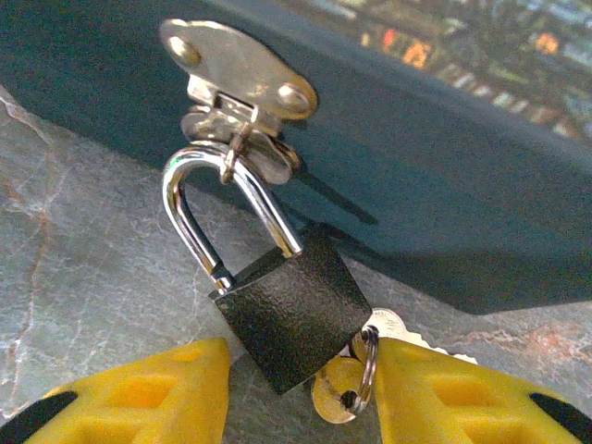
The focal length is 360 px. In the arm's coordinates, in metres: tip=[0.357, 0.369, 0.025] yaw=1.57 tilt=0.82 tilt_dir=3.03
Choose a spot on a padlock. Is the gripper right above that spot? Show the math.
Padlock: pixel (294, 307)
Going straight down, the gripper lands at: (301, 354)
Error right in the picture: about -0.004 m
Error up in the picture: about 0.010 m
Picture right, in the arm's axes = (cos(yaw), sin(yaw)) = (cos(1.57), sin(1.57)) = (0.001, 1.000)
Picture up, in the arm's axes = (-sin(yaw), cos(yaw)) = (-1.000, 0.001)
Move = error right * picture right + error up * picture up = -0.004 * (0.001, 1.000) + 0.010 * (-1.000, 0.001) = (-0.010, -0.004) m
New position = tip + move = (0.357, 0.369) + (-0.010, -0.004) = (0.347, 0.365) m
Length of the move = sqrt((-0.010)^2 + (-0.004)^2) = 0.011 m
Lined up (within 0.02 m)? 0.011 < 0.02, so yes
